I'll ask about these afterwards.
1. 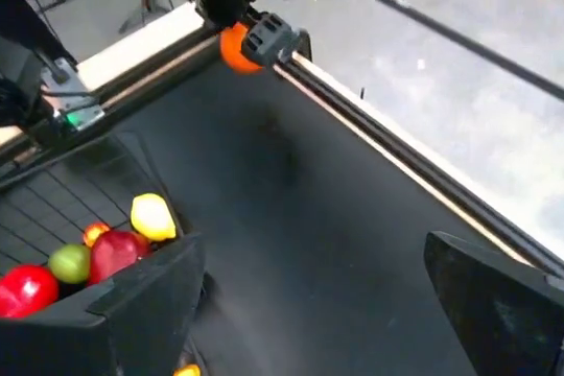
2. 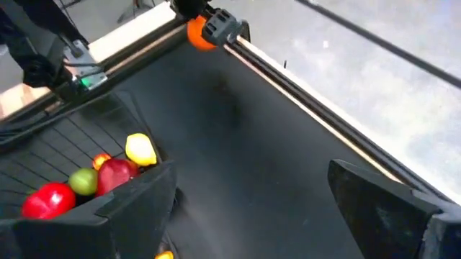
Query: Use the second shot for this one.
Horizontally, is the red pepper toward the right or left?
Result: left
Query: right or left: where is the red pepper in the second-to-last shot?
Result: left
